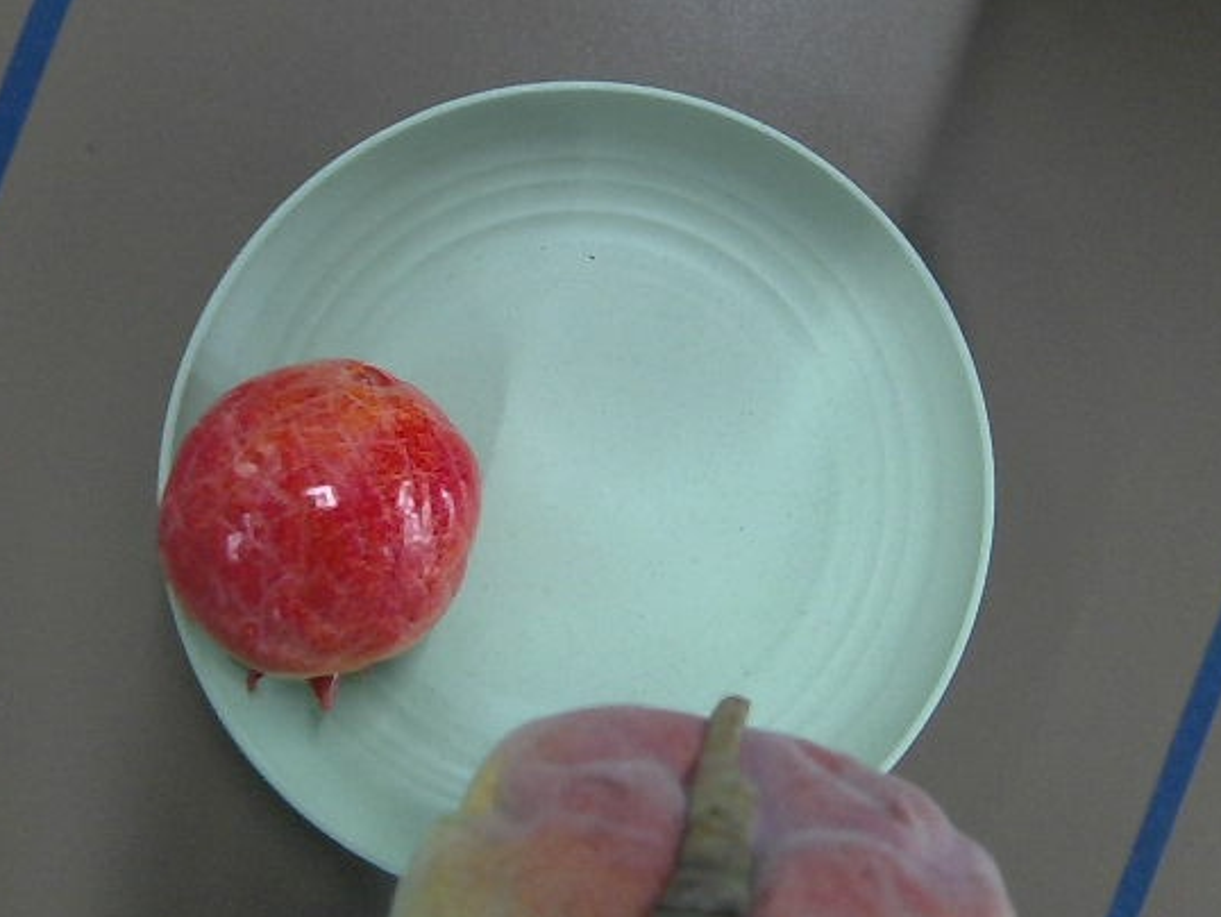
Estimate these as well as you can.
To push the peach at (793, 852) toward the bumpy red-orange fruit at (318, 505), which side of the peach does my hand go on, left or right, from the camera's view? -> Right
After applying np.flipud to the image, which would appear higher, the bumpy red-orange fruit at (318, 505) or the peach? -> The peach
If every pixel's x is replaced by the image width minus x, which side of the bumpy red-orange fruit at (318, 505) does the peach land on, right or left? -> Left
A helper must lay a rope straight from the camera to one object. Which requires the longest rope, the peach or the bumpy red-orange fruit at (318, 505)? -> The bumpy red-orange fruit
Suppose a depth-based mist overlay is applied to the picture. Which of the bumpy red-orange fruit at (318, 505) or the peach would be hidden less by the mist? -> The peach
